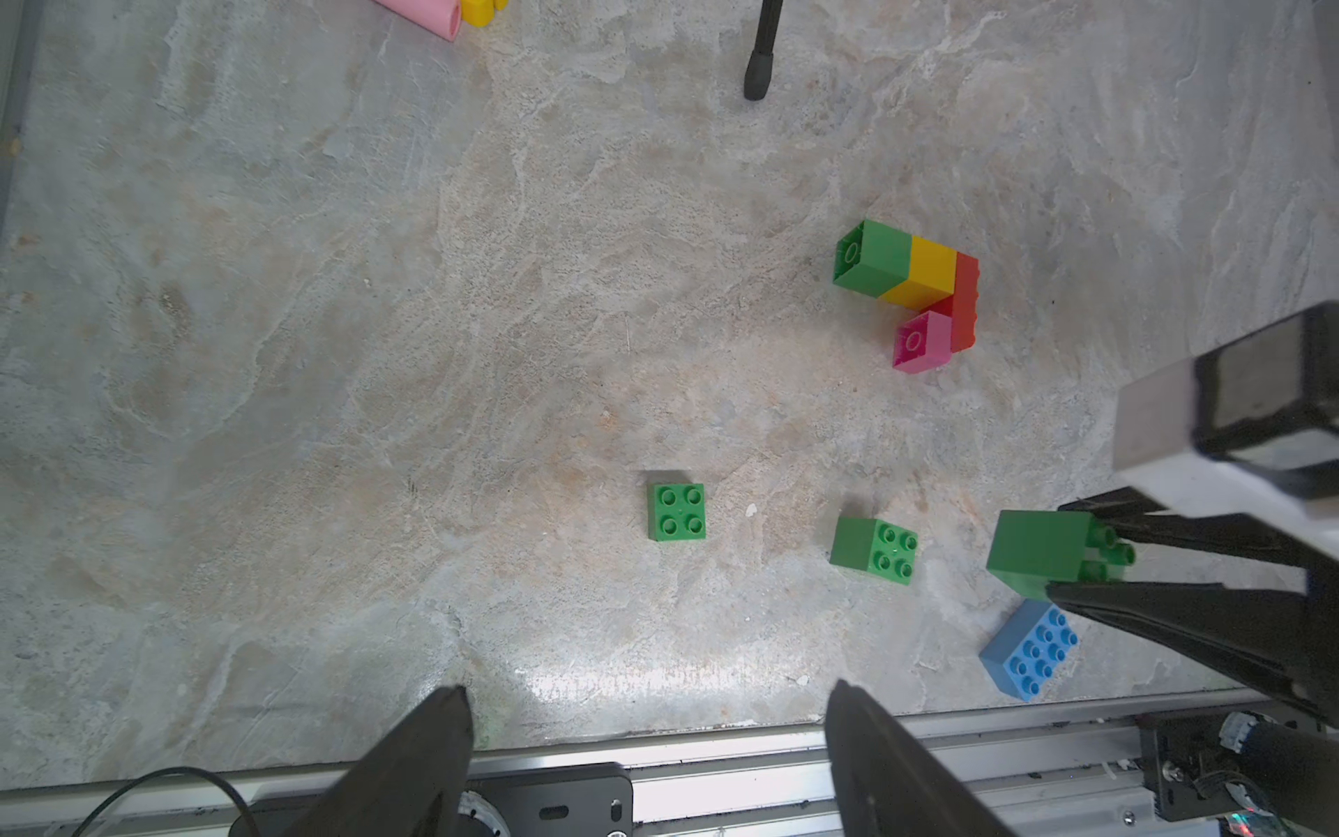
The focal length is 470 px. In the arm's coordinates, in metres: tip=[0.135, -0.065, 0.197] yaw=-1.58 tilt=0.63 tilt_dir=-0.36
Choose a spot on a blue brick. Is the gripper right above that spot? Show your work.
Blue brick: pixel (1028, 648)
Spot straight below the gripper: (572, 571)
Gap right in the picture: about 0.315 m
Gap up in the picture: about -0.058 m
Picture right, in the arm's axes = (cos(yaw), sin(yaw)) = (cos(-1.58), sin(-1.58)) = (-0.009, -1.000)
Picture up, in the arm's axes = (-sin(yaw), cos(yaw)) = (1.000, -0.009)
Move = gap right * picture right + gap up * picture up = 0.315 * (-0.009, -1.000) + (-0.058) * (1.000, -0.009) = (-0.061, -0.314) m
New position = tip + move = (0.135, -0.065) + (-0.061, -0.314) = (0.074, -0.379) m
Distance to move = sqrt((-0.061)^2 + (-0.314)^2) = 0.320 m
Lined up (within 0.02 m)? 0.320 >= 0.02, so no
